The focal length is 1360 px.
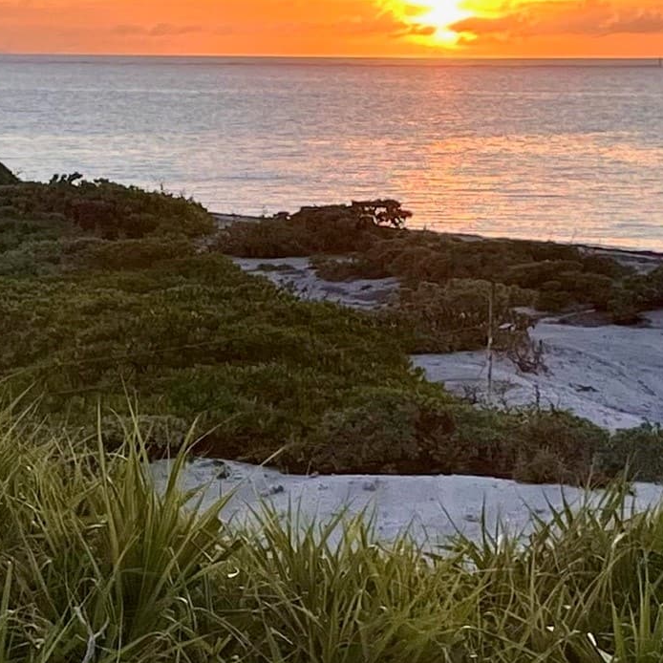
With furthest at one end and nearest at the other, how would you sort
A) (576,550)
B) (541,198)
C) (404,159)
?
(404,159)
(541,198)
(576,550)

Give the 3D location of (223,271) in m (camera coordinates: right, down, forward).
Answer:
(-0.95, -0.53, 11.93)

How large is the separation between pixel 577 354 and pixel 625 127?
213 ft

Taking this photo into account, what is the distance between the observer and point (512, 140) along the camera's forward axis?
200 ft

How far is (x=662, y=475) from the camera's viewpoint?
706 cm

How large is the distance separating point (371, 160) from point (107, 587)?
45.0 metres

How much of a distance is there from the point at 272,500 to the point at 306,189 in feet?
99.2

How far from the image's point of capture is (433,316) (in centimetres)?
1155

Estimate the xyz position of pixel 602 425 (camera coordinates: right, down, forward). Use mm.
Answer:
(1804, 626, 9178)

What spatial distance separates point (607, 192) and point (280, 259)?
2242 cm

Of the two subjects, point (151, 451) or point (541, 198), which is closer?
point (151, 451)

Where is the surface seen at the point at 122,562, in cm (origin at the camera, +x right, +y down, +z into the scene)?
(-56, 62, 367)

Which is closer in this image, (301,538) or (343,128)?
(301,538)

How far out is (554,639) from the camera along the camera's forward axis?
385 centimetres

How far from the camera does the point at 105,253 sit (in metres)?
12.9

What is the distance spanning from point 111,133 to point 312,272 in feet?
173

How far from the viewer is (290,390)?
8177mm

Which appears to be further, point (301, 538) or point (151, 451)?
point (151, 451)

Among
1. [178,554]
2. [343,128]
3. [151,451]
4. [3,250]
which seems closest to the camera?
[178,554]

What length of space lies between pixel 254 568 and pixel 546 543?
135 cm

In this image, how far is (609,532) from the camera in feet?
15.2

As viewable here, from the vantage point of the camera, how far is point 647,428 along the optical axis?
25.4 ft

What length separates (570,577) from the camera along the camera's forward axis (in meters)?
4.35
